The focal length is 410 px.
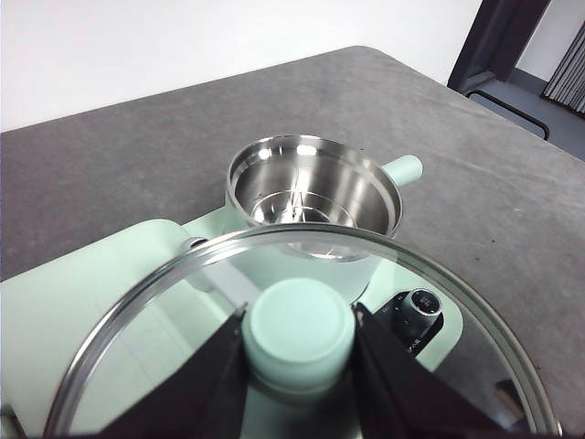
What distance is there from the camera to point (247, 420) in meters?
0.11

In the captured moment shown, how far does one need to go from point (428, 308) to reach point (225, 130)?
16.52 inches

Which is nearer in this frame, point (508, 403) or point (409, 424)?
point (409, 424)

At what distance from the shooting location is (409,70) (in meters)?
0.94

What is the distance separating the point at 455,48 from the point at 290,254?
57.19 inches

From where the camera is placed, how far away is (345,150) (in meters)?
0.41

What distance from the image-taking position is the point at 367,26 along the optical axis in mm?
979

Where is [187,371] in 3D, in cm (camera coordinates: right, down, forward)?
(-2.3, 3.1, 8.5)

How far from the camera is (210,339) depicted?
9.9cm

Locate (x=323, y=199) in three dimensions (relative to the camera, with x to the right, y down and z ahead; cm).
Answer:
(2.4, -2.1, 42.5)

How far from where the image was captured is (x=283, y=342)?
0.331ft

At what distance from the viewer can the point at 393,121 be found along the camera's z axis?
765 mm

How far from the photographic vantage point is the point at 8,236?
0.43 meters

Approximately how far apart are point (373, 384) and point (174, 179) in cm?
49.9

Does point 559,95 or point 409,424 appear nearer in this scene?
point 409,424

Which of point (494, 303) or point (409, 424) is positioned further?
point (494, 303)

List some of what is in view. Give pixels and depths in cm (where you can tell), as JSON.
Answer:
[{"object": "clear glass lid", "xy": [457, 330]}, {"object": "small steamer", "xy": [311, 187], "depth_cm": 42.4}]

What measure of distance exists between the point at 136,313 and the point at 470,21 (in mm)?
1510
